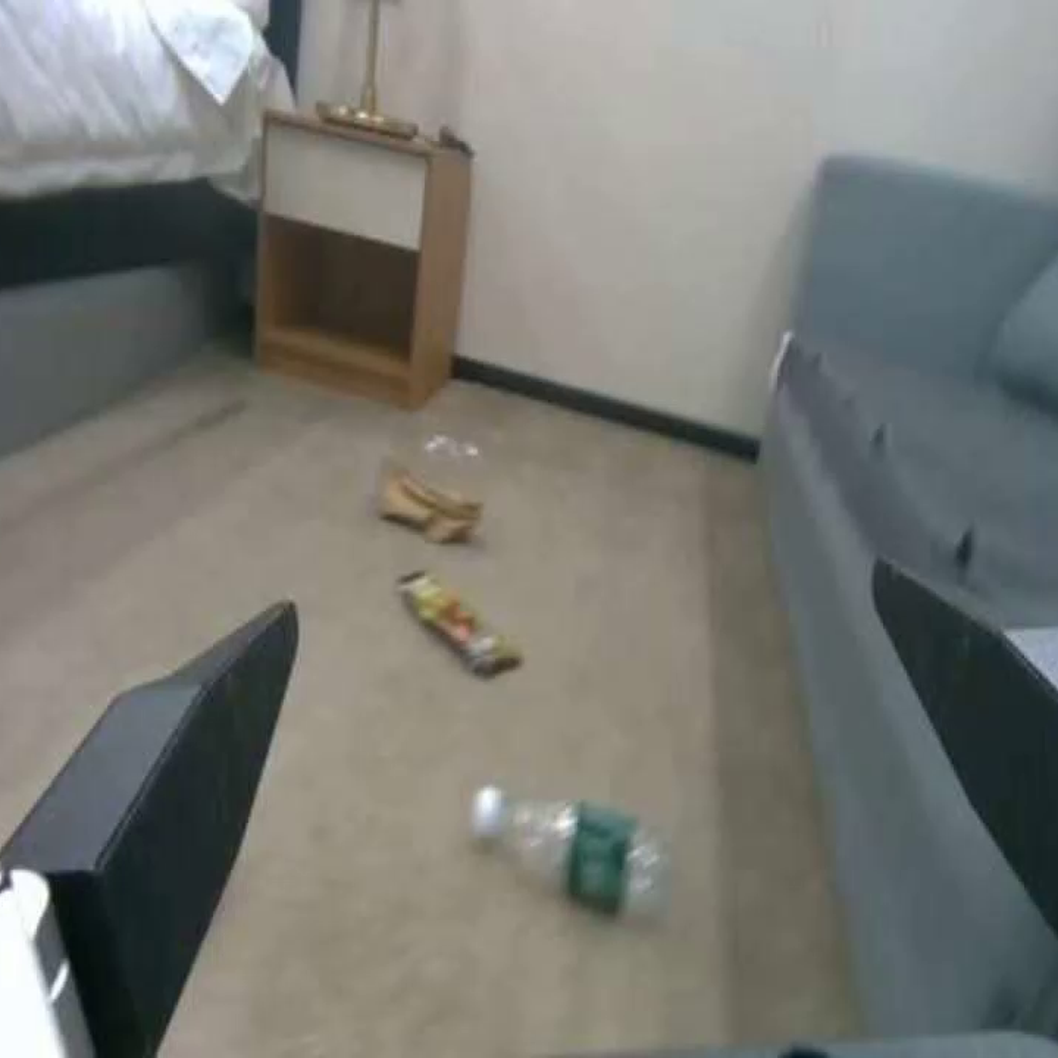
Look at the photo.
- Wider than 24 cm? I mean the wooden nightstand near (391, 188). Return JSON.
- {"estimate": true}
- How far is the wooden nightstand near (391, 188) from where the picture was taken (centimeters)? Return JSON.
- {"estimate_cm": 153.7}
